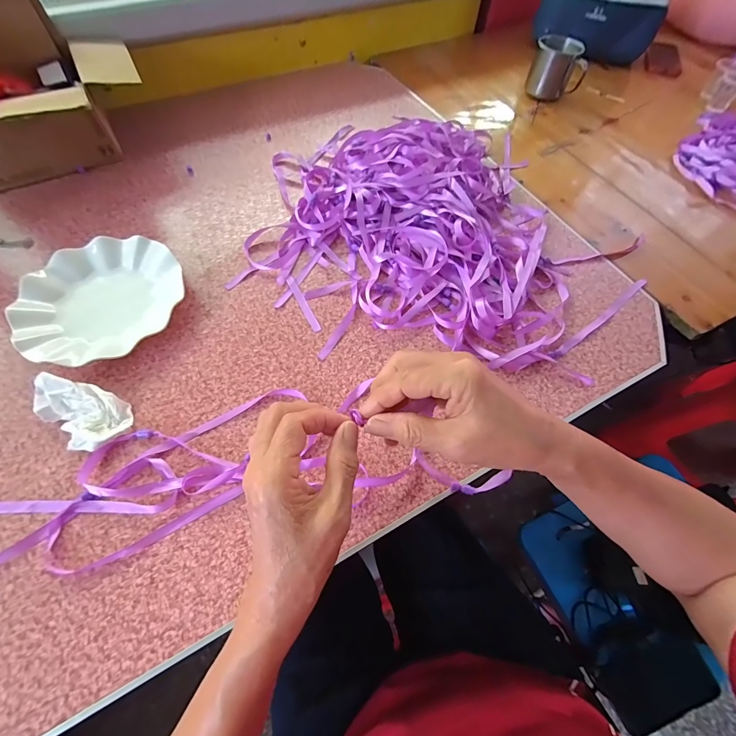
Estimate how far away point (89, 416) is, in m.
0.35
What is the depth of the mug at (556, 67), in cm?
70.3
